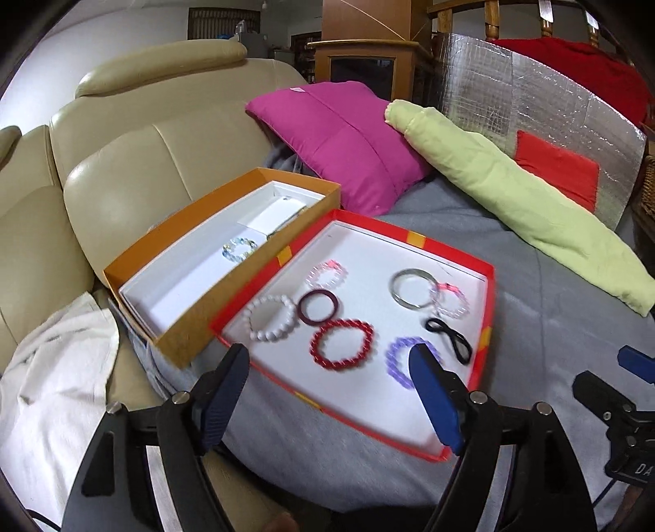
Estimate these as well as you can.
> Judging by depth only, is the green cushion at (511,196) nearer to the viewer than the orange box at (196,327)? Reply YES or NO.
NO.
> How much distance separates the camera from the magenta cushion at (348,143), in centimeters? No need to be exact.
42 cm.
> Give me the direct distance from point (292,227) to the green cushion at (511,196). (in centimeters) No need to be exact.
43 cm.
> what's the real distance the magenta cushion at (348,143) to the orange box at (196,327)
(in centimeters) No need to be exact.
40 cm.
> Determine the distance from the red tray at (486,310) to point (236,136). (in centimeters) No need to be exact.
56 cm.
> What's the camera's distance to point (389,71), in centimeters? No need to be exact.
65 cm.
